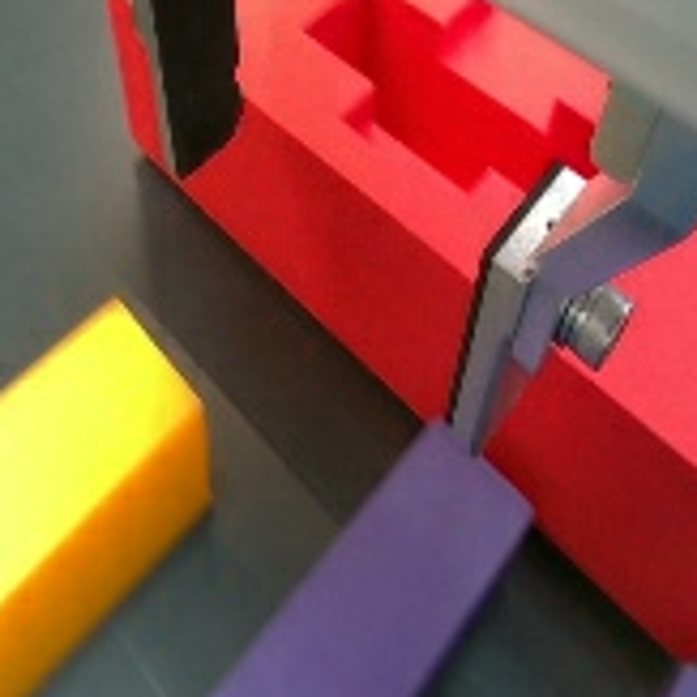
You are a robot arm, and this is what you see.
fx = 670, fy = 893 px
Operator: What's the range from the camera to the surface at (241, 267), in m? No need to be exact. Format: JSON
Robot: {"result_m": 0.24}
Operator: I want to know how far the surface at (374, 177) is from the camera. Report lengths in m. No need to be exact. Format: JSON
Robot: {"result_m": 0.18}
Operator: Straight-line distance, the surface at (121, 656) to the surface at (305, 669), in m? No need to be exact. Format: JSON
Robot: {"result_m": 0.06}
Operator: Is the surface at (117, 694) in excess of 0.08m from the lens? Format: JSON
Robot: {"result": true}
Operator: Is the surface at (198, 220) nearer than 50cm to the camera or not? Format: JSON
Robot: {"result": true}
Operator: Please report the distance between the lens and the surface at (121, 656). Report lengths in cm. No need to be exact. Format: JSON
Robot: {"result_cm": 17}
